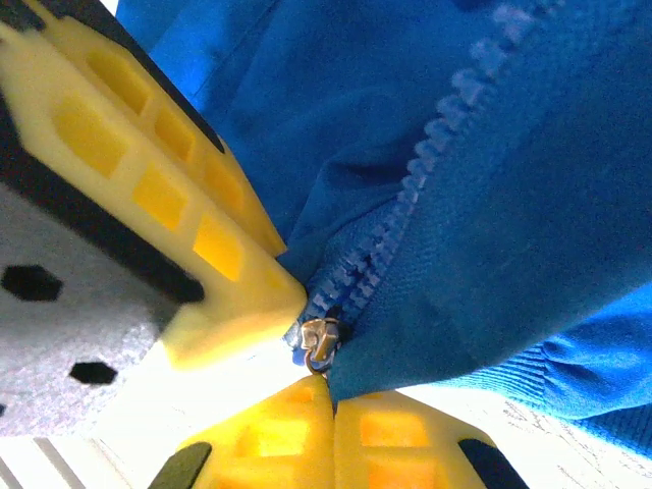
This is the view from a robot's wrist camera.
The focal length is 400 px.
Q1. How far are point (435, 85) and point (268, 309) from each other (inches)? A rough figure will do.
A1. ~3 inches

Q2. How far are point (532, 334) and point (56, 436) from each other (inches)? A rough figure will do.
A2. ~3 inches

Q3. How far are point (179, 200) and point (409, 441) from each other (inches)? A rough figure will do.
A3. ~2 inches

